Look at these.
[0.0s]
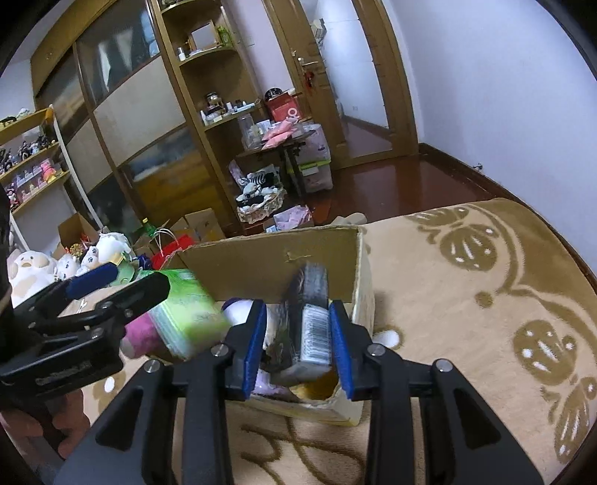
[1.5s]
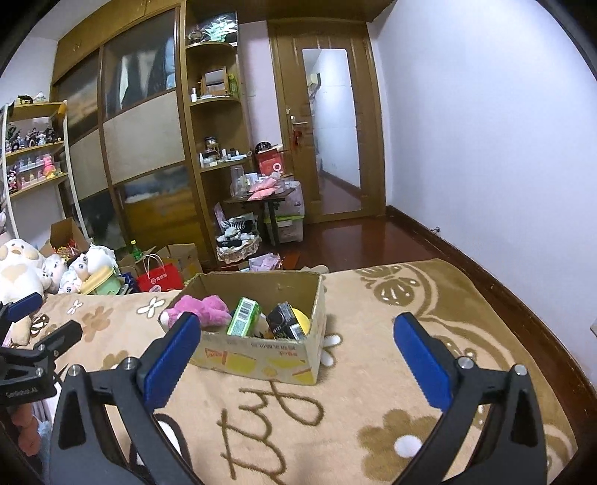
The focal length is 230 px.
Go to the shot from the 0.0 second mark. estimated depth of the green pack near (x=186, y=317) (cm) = 15
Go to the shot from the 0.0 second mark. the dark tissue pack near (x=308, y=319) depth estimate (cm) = 10
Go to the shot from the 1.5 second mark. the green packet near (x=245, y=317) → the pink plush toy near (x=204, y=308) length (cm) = 6
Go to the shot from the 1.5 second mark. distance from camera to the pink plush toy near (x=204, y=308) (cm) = 31
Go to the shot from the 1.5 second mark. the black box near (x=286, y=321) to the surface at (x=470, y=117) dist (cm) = 138
